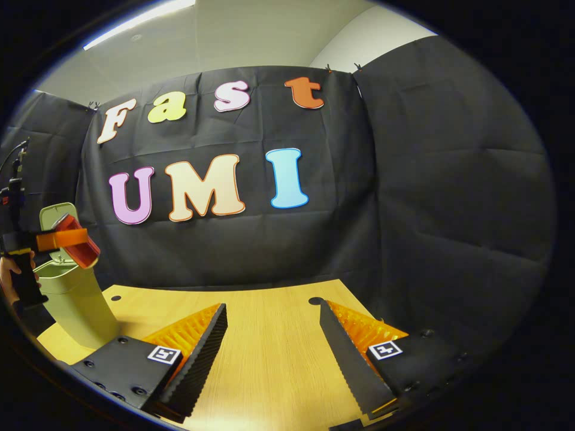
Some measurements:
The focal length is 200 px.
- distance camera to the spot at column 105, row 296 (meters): 0.53
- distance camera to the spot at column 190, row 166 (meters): 0.83
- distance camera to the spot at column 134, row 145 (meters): 0.79
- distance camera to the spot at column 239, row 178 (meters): 0.84
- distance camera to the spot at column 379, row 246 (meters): 0.90
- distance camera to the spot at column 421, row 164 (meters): 0.62
